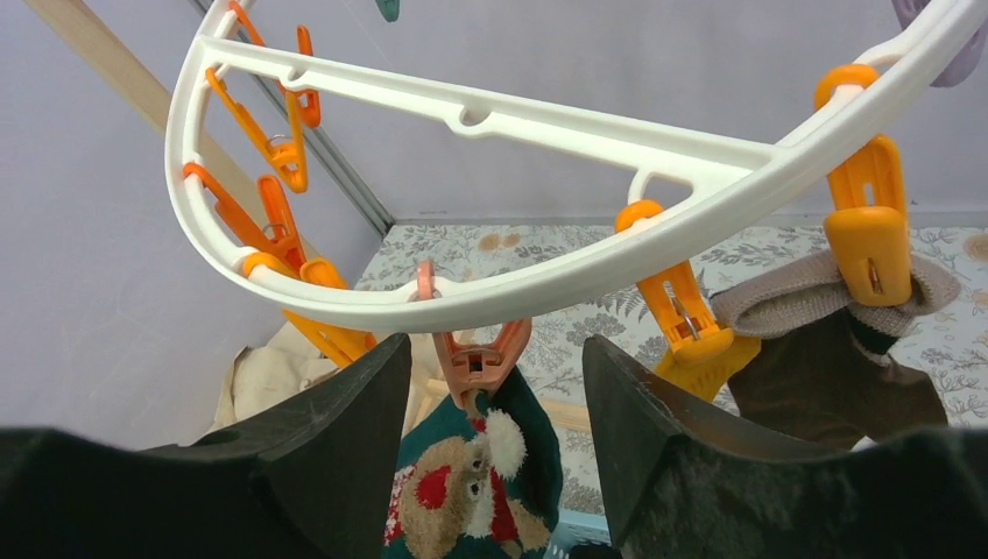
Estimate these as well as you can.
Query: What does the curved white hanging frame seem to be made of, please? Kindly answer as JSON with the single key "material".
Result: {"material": "plastic"}
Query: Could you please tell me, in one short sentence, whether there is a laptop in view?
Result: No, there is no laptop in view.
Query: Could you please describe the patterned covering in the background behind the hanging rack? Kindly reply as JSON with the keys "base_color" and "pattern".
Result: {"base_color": "whitish", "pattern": "floral and leafy"}
